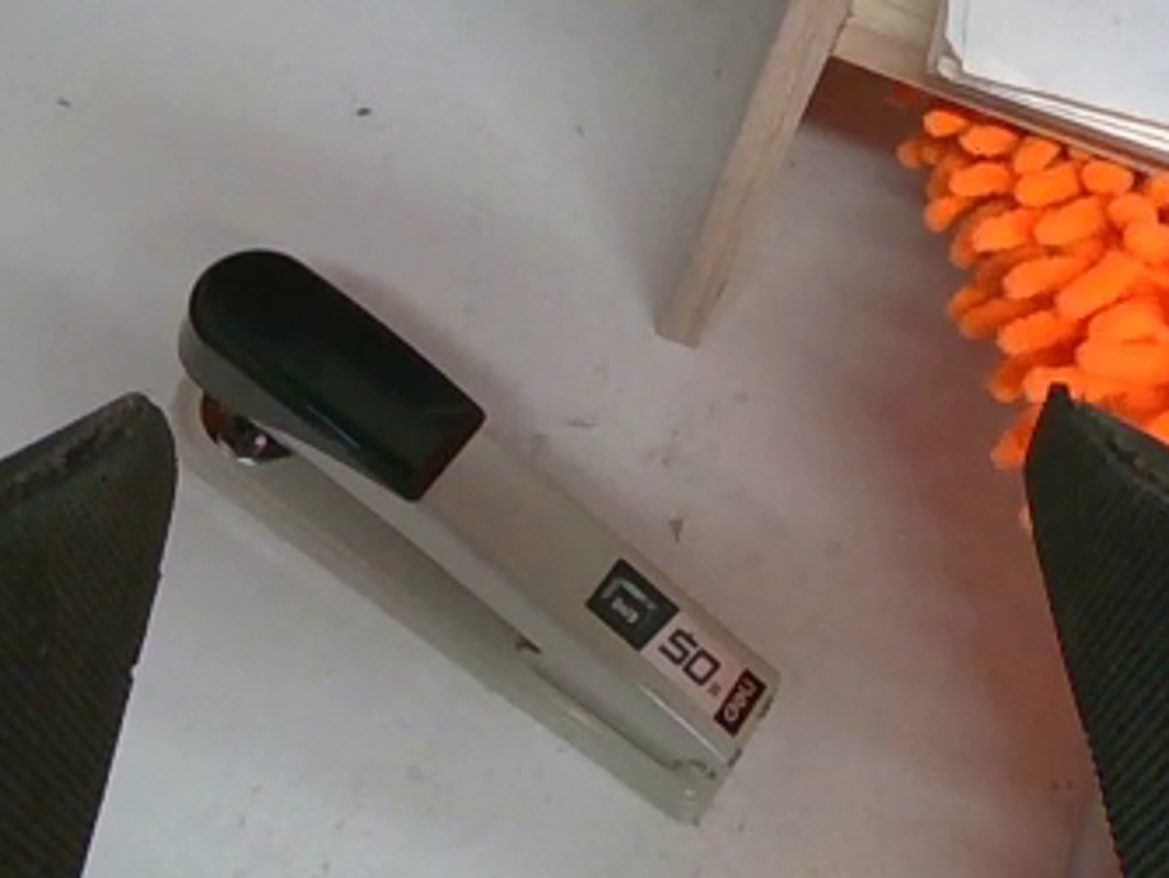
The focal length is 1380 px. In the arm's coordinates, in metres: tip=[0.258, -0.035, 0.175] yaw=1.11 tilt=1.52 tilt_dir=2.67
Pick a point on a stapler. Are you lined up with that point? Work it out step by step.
Stapler: pixel (320, 421)
Going straight down, the gripper lands at: (442, 831)
Error right in the picture: about -0.033 m
Error up in the picture: about 0.063 m
Picture right, in the arm's axes = (cos(yaw), sin(yaw)) = (cos(1.11), sin(1.11)) = (0.445, 0.896)
Picture up, in the arm's axes = (-sin(yaw), cos(yaw)) = (-0.896, 0.445)
Move = error right * picture right + error up * picture up = -0.033 * (0.445, 0.896) + 0.063 * (-0.896, 0.445) = (-0.071, -0.002) m
New position = tip + move = (0.258, -0.035) + (-0.071, -0.002) = (0.187, -0.037) m
Distance to move = sqrt((-0.071)^2 + (-0.002)^2) = 0.071 m
Lined up (within 0.02 m)? 0.071 >= 0.02, so no
